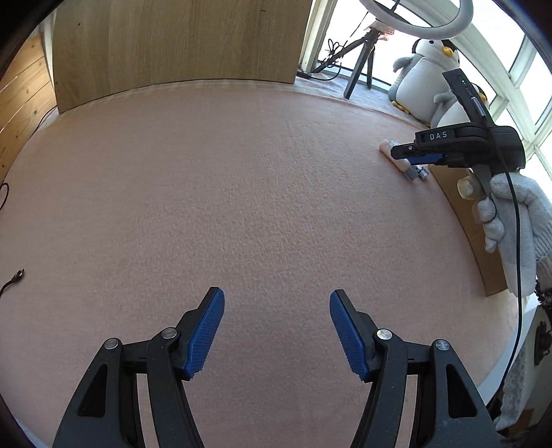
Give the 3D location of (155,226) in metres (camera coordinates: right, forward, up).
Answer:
(-0.103, 0.160, 0.007)

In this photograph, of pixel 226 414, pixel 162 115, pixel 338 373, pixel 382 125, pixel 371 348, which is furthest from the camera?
pixel 382 125

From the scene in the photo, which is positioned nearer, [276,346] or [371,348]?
[371,348]

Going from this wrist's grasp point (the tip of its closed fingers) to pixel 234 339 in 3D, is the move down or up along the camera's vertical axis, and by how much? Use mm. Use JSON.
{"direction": "down", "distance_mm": 37}

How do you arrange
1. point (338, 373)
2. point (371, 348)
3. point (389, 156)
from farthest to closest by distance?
point (389, 156) > point (338, 373) > point (371, 348)

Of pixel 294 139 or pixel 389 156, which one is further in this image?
pixel 389 156

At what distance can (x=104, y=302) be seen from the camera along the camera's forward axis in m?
0.12

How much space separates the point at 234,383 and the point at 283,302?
71 mm

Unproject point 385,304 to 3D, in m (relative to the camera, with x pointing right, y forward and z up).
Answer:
(0.096, 0.164, -0.061)

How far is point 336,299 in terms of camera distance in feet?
0.35

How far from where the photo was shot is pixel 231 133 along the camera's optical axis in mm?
231

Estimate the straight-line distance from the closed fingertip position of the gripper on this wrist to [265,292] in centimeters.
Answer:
2.5

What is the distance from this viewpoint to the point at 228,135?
0.751ft

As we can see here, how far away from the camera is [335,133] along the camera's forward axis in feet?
0.89

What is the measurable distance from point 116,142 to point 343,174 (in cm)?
29.1

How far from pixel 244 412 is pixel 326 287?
0.12 m

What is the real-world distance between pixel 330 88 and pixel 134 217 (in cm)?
44.5

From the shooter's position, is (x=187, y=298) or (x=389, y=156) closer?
(x=187, y=298)

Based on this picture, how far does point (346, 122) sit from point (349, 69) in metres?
0.33

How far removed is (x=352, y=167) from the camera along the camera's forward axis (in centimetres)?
24.1

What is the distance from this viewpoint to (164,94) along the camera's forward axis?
10.46 inches

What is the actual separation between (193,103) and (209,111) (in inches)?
1.62

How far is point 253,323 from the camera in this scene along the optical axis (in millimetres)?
140

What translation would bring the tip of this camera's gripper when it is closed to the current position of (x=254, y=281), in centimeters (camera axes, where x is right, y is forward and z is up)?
(-1.6, 2.5, 0.0)

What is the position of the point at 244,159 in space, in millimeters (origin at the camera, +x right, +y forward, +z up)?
(-34, 213, 81)

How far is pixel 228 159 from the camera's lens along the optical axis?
0.686 feet

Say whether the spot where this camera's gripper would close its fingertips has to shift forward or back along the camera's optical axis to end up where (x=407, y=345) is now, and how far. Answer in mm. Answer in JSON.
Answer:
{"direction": "back", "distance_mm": 64}
